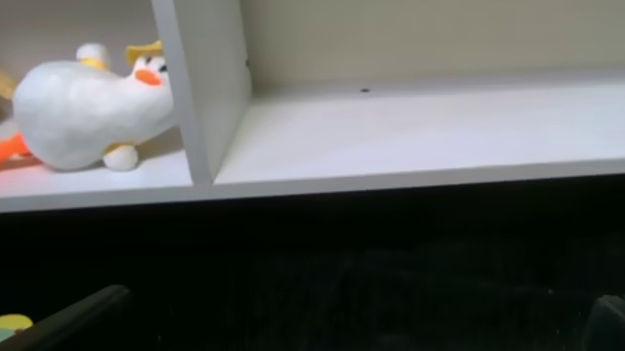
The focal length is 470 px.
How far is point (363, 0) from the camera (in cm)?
44.7
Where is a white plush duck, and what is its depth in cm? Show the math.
Position in the image: (85, 114)
Edges: (54, 62), (60, 169)
Apparent size = sqrt((60 - 54)^2 + (169 - 62)^2) = 107 px
Physical size ≈ 7.5 cm
Depth = focal length * physical size / apparent size = 470 * 7.5 / 107 = 32.9 cm
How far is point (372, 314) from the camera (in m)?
0.325
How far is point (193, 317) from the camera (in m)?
0.331
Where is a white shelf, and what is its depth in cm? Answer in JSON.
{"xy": [509, 127], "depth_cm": 37.5}
